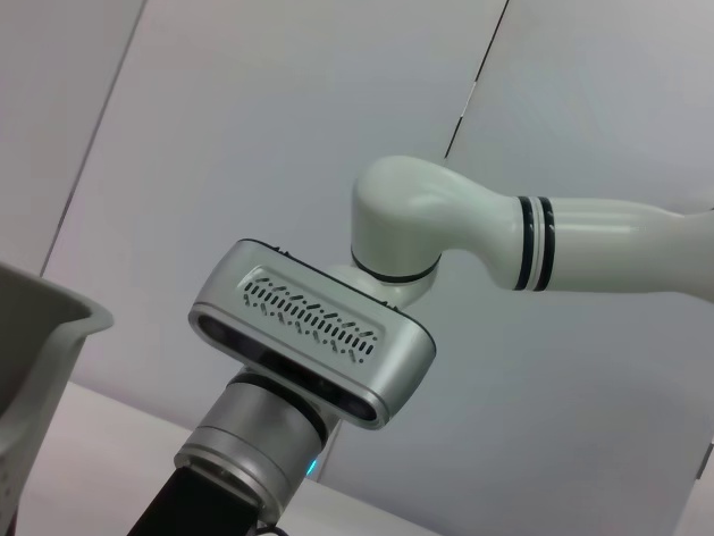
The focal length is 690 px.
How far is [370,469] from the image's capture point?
2.579 feet

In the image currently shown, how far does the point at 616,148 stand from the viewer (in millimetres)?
773

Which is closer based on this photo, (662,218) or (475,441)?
(662,218)

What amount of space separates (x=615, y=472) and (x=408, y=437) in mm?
233

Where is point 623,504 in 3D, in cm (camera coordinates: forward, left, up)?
(77.9, -29.6, -26.4)

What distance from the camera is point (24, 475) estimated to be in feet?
0.93

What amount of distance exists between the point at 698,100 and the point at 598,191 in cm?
14.4

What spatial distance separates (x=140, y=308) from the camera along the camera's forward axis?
2.597 feet

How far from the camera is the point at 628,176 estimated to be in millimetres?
774

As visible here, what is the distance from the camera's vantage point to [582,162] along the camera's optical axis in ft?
2.54

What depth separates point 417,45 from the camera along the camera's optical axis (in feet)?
2.56

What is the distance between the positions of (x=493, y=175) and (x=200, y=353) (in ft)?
1.27

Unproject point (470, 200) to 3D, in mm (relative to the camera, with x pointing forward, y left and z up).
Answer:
(403, -66, 39)

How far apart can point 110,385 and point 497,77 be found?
1.827ft

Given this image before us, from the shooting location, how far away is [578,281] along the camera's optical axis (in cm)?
41.6

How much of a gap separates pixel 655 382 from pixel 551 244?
45.3cm

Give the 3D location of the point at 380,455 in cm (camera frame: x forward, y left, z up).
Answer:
(78.6, -2.7, -21.3)

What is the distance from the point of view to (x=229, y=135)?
2.579 feet

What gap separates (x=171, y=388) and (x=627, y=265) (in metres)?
0.55

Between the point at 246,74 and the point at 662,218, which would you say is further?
the point at 246,74
